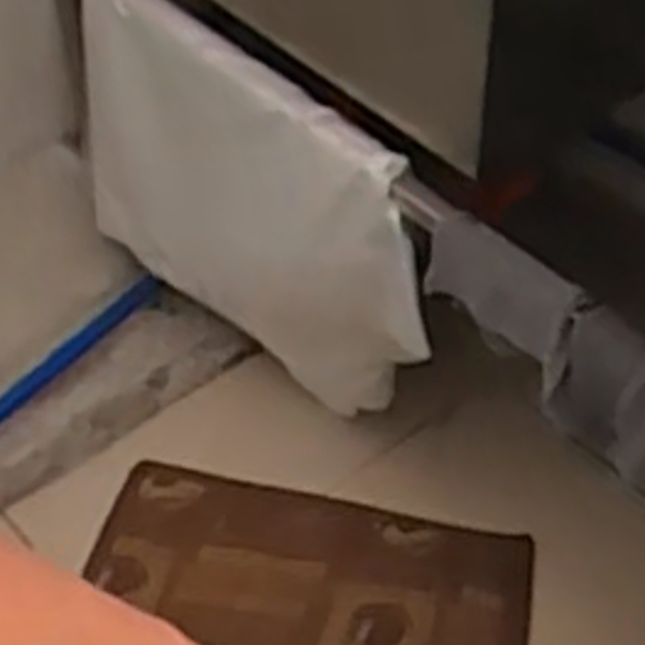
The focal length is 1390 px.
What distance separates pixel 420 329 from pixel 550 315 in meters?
0.236

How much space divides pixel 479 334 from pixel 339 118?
0.252 metres

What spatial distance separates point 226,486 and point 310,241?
0.396m

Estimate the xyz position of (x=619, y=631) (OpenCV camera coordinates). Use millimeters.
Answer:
(330, 344, 1537)

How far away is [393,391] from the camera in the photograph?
1615 millimetres

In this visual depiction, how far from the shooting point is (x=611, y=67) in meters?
1.346

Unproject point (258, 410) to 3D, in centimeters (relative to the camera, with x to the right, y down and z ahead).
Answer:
(-8.0, 11.0, 172.6)

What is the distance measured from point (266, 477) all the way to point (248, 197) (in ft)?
1.218

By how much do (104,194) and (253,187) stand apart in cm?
33.6

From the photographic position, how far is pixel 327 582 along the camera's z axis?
1.539 m

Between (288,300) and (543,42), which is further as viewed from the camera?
(288,300)

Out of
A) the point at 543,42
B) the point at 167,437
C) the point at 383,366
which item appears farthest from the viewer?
the point at 167,437

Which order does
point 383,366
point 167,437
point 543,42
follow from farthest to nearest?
point 167,437 > point 383,366 > point 543,42

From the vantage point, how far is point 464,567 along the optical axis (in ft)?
5.186

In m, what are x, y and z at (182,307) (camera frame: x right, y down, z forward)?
(-0.176, -0.018, 1.744)

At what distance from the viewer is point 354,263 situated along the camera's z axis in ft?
4.550

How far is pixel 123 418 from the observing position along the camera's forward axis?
5.526 feet

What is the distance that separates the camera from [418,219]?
1309 millimetres

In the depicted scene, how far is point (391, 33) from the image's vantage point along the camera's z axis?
1.392 meters

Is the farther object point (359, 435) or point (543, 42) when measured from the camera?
point (359, 435)

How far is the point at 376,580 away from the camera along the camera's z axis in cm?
157.7

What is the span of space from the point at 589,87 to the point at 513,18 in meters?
0.181
